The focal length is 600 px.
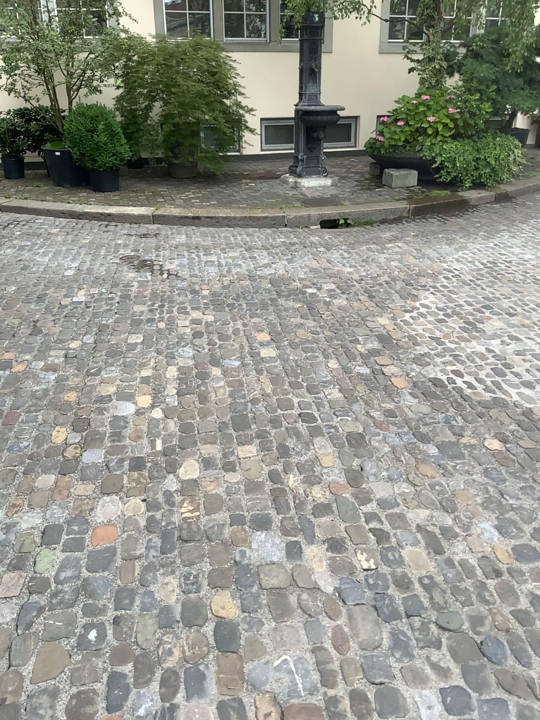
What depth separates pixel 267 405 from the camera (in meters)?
3.09

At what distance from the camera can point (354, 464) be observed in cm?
262

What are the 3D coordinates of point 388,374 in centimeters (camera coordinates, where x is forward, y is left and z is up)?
(340, -68, -12)

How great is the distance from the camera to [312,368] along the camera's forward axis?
347cm

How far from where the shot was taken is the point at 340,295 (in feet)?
15.2

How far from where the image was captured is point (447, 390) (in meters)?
3.21

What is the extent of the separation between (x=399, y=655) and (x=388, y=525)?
1.84ft

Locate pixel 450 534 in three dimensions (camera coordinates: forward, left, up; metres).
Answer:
(2.21, -0.67, -0.67)

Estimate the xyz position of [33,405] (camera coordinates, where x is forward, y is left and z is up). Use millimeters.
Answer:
(2998, 1178, -265)

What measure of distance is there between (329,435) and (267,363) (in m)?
0.82

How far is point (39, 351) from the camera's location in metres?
3.58

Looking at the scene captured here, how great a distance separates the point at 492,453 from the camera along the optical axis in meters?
2.68

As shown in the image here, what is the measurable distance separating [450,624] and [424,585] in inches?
6.4

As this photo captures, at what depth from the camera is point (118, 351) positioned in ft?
11.8

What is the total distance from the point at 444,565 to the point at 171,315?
8.69 feet

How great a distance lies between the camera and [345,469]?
2.58 meters
